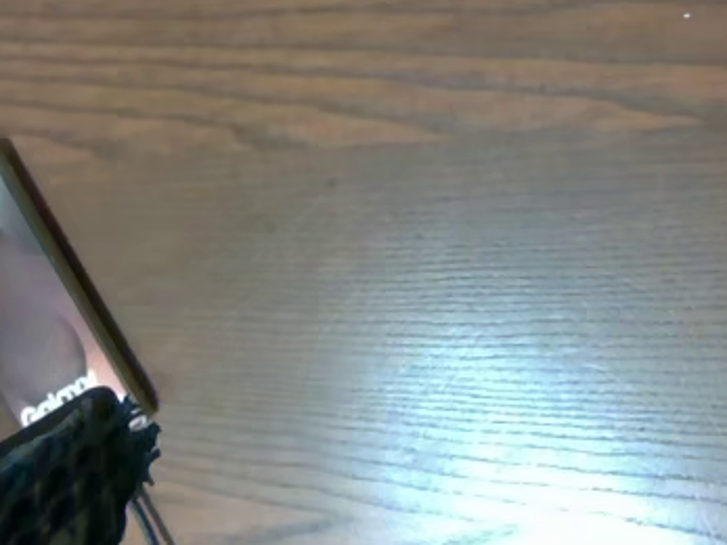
<question>need to line the fingers up with the phone at 3,273, which way, left or right?</question>
<answer>Left</answer>
<question>What's the approach-axis offset to the phone at 3,273 from the fingertips?</question>
<answer>22.4 centimeters</answer>
